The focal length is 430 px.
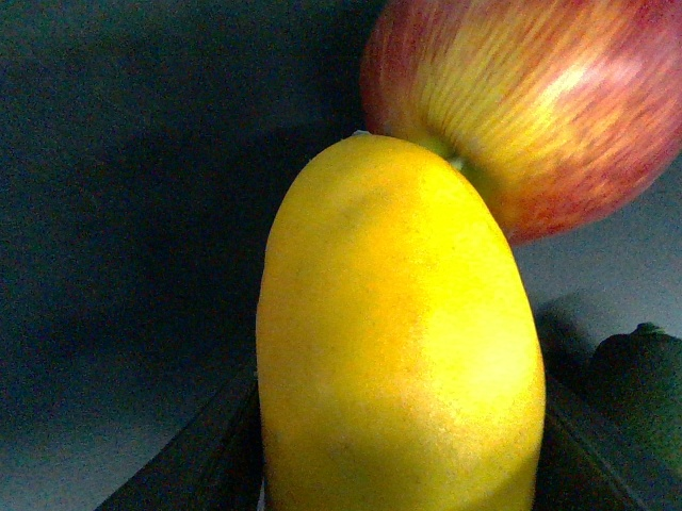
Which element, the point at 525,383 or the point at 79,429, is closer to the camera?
the point at 525,383

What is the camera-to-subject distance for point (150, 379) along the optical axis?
0.423 ft

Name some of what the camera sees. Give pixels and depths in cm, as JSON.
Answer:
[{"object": "smooth yellow-orange oval mango", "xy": [401, 318], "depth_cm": 6.2}]

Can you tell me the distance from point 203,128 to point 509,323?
0.369 ft

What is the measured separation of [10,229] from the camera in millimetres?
128

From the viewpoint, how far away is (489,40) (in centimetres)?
7.5

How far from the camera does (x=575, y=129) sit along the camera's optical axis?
0.254 feet

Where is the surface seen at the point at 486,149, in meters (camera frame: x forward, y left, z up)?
(0.081, -0.028, 0.021)

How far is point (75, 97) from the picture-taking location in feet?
0.436

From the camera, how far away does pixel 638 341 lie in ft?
0.390

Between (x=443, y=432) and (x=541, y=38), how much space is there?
2.64 inches

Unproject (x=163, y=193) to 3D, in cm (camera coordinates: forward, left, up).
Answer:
(13.4, 5.6, 2.1)

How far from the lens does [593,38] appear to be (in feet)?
0.236

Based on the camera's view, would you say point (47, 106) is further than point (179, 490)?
Yes

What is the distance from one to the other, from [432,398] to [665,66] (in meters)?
0.072

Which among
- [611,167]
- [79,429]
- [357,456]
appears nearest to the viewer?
[357,456]

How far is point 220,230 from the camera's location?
134 mm

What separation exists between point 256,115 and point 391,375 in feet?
0.349
